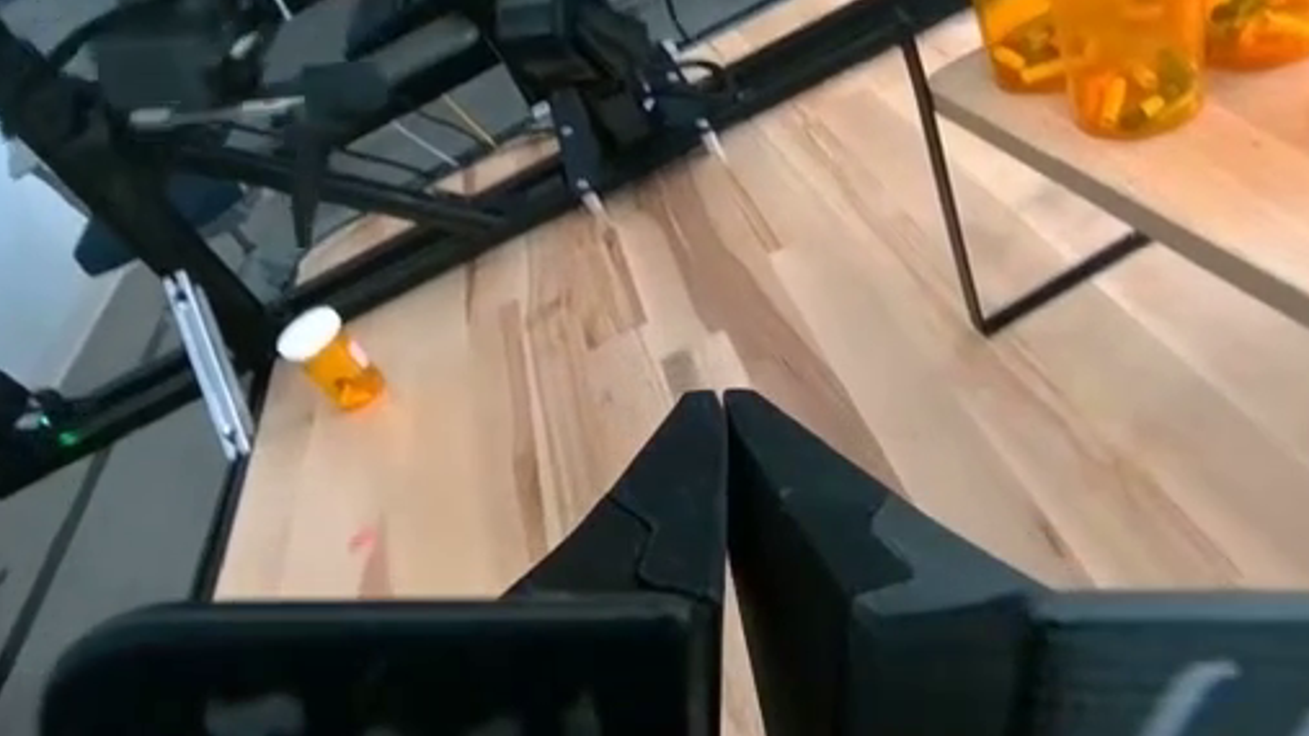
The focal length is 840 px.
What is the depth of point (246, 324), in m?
0.69
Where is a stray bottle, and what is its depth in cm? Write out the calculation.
Position in the image: (316, 344)
Opposite edges: (294, 320), (372, 398)
Apparent size = √((372 - 294)² + (398 - 320)²) = 110 px
Actual size ≈ 7.7 cm
Distance = focal length · actual size / apparent size = 840 · 7.7 / 110 = 58.8 cm
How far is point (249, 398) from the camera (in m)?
0.67
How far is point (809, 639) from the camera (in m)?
0.07
